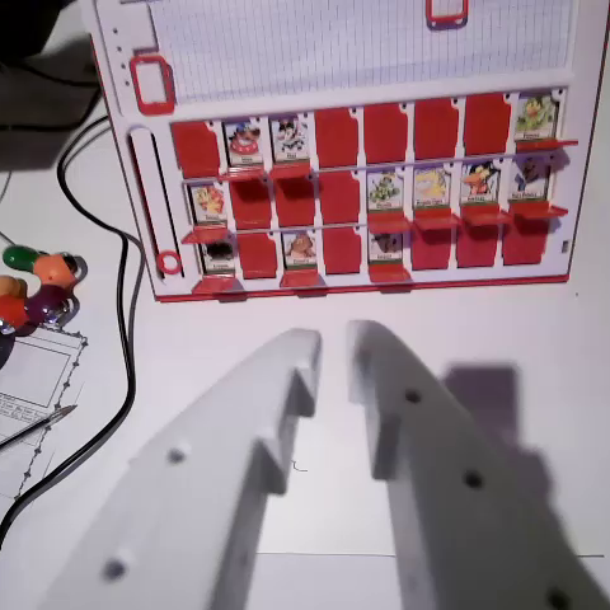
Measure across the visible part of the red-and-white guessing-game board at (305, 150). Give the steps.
Real size ≈ 30.7 cm
Opposite edges: (120, 150), (587, 150)
Apparent size = 587 − 120 = 467 px
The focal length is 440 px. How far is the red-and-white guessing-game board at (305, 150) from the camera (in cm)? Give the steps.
Depth = focal length × real size / apparent size = 440 × 30.7 / 467 = 28.9 cm
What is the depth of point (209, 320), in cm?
34.4
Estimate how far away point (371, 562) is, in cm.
27.3
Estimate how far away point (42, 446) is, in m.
0.323
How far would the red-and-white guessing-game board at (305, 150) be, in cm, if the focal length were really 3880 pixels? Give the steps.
Depth = focal length × real size / apparent size = 3880 × 30.7 / 467 = 255.1 cm
